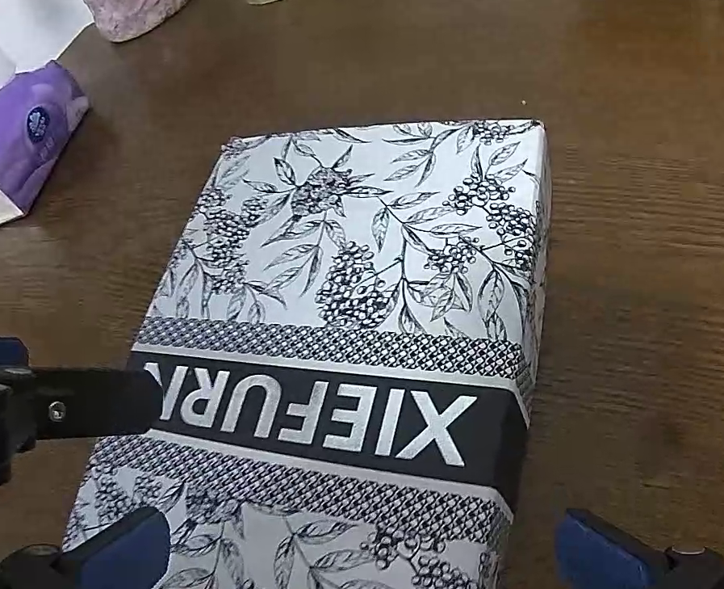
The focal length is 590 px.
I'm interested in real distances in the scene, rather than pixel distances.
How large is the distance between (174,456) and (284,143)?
153mm

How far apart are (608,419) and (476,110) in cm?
18.2

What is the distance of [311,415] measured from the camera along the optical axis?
7.67 inches

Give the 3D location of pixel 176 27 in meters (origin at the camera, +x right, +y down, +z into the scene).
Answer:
(-0.172, -0.254, 0.508)

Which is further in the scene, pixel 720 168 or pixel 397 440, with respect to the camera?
pixel 720 168

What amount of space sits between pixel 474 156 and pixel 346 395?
0.362 ft

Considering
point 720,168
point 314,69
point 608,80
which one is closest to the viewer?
point 720,168

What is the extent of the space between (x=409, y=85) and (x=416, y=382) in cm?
21.2

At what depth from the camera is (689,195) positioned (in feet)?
0.781

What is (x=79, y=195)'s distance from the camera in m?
0.398

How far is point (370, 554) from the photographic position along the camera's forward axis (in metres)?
0.163

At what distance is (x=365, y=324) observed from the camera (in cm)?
20.8

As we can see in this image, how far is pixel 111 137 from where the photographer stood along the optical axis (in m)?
0.428

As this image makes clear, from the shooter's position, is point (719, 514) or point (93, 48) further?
point (93, 48)

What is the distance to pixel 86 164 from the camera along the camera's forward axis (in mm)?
419

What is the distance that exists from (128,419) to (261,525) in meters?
0.058

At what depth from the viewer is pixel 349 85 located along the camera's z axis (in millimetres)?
357

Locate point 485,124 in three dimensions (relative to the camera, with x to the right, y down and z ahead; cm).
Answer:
(5.2, -7.3, 24.5)

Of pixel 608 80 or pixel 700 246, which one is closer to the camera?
pixel 700 246

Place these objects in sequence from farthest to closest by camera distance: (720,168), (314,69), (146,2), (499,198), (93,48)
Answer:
(93,48)
(146,2)
(314,69)
(720,168)
(499,198)

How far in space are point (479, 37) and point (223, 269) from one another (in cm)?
22.3

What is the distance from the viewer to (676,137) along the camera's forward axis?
0.845 feet

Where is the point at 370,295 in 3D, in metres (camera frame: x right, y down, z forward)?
(0.003, 0.000, 0.214)
